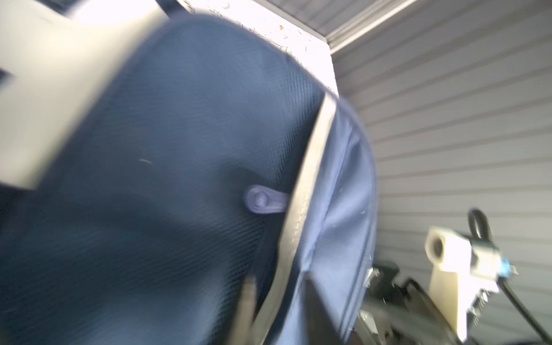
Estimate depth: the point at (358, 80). That's 639 millimetres.
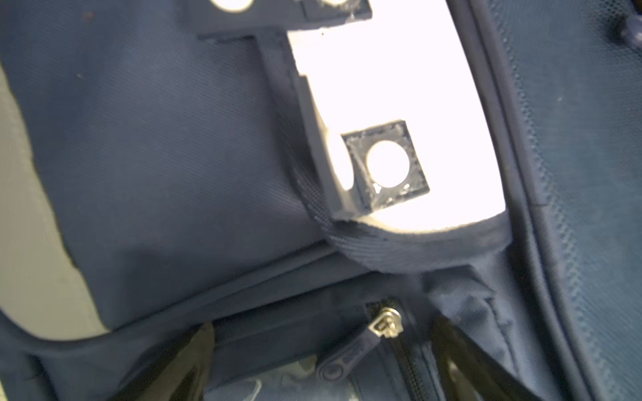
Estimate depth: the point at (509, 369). That's 92 millimetres.
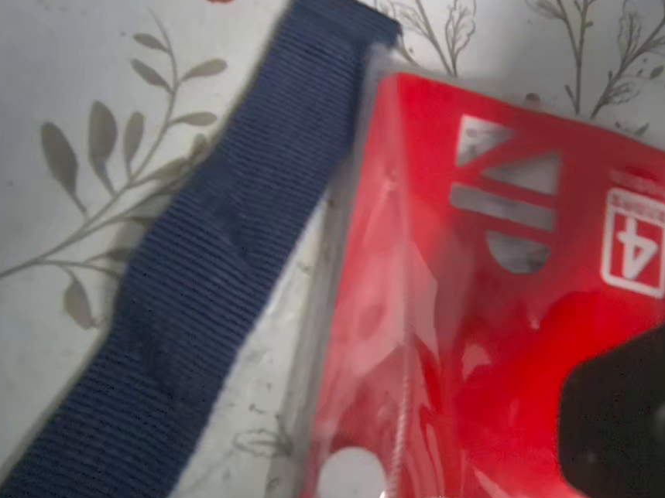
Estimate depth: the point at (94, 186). That's 120 millimetres.
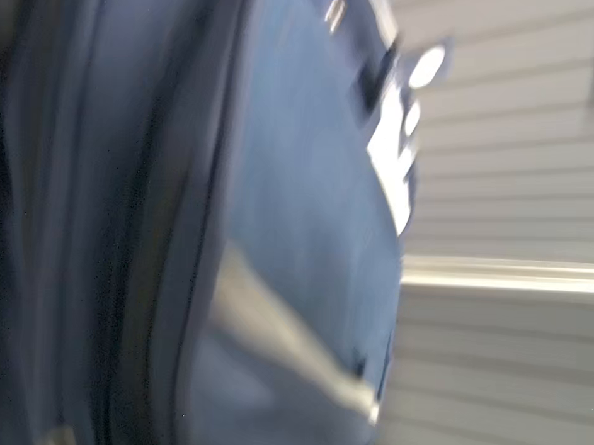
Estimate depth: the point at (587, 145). That's 618 millimetres.
